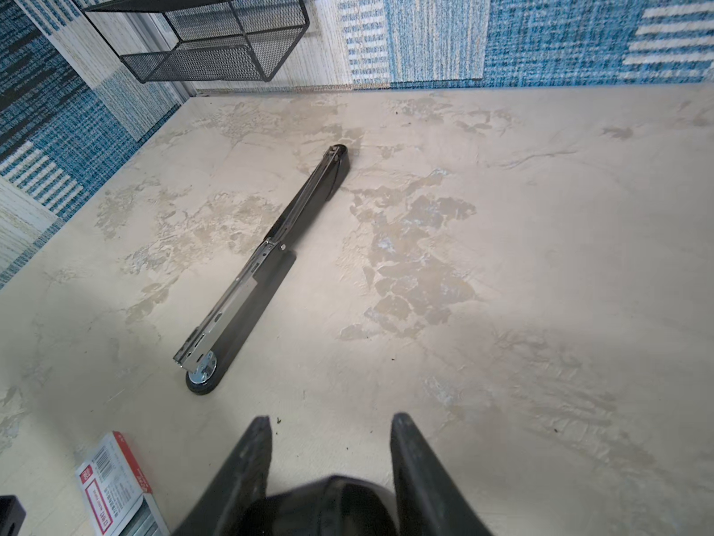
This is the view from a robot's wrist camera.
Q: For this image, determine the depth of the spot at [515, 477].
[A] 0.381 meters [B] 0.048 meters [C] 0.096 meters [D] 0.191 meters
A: D
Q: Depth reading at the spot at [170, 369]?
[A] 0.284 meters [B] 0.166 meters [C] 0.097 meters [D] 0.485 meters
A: A
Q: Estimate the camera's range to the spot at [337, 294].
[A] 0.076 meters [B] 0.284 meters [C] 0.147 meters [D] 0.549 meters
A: B
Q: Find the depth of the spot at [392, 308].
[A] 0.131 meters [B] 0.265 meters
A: B
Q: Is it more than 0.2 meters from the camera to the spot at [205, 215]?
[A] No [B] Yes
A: B
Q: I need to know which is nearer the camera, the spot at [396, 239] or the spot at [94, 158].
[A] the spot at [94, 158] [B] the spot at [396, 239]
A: B
